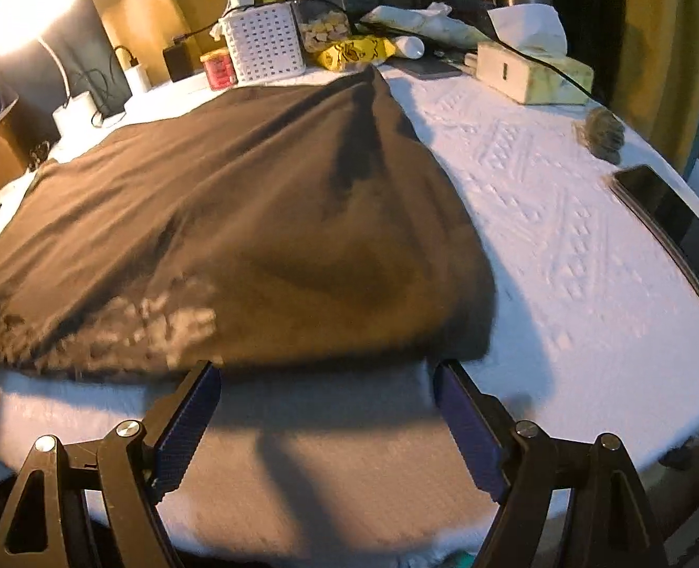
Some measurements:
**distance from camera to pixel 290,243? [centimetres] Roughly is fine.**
Its depth is about 16 cm.

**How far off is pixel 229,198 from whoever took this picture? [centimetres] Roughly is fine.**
19 cm.

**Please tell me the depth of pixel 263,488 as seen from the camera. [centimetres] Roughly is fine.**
Its depth is about 10 cm.

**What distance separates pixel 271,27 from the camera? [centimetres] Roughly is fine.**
Roughly 32 cm.

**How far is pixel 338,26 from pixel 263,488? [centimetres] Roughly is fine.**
About 48 cm, straight-line.

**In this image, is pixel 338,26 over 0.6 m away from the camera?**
nope

